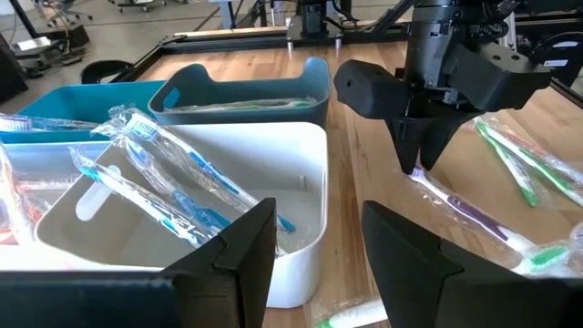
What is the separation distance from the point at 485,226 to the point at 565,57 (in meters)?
0.64

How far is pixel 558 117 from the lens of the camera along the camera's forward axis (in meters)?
0.38

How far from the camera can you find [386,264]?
84 mm

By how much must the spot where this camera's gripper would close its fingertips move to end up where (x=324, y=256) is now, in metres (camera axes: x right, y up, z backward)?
(0.017, -0.058, -0.143)

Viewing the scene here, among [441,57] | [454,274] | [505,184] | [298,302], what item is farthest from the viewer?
[505,184]

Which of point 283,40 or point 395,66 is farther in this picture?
point 283,40

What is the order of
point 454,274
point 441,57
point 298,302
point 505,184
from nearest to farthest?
point 454,274 → point 298,302 → point 441,57 → point 505,184

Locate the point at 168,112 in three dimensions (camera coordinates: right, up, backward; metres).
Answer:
(-0.133, 0.057, -0.311)

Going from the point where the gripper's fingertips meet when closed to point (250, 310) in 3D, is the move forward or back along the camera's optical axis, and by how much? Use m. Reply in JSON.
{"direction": "back", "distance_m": 0.041}

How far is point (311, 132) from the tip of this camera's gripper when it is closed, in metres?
0.16

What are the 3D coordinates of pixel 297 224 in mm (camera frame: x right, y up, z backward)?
(4, -55, -277)

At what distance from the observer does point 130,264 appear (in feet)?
0.85

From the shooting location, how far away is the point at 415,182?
0.31 meters

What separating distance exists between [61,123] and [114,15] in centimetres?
596.5

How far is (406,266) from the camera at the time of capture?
73 mm

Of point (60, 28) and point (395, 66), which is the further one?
point (60, 28)

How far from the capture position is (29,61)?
342.5 cm

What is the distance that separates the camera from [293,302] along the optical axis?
215mm

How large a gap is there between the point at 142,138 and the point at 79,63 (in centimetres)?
417.9

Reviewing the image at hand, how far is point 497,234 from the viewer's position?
255 millimetres

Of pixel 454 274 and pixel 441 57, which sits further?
pixel 441 57

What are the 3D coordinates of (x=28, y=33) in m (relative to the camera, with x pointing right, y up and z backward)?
(-3.268, 1.644, -3.607)

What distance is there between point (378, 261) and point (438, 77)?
213 millimetres

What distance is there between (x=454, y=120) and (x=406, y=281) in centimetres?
24.2

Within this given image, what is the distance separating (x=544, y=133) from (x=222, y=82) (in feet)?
1.40

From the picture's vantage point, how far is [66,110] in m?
0.43

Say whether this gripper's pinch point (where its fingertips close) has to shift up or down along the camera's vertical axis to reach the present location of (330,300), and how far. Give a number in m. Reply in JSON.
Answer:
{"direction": "down", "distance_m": 0.083}
